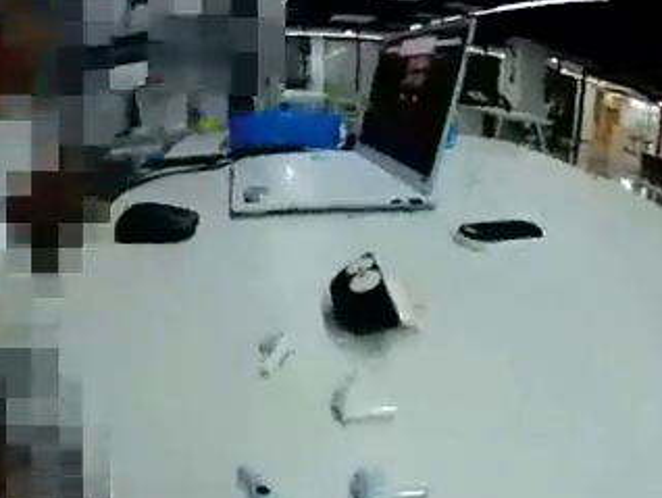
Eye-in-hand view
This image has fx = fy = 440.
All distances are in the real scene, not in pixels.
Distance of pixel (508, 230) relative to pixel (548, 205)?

24.8 centimeters

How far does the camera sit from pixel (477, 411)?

22.1 centimeters

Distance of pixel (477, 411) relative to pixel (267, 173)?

53.7 centimeters

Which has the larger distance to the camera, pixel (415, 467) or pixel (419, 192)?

pixel (419, 192)

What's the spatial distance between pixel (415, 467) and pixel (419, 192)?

42.8 centimeters

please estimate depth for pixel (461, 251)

43.8 centimeters

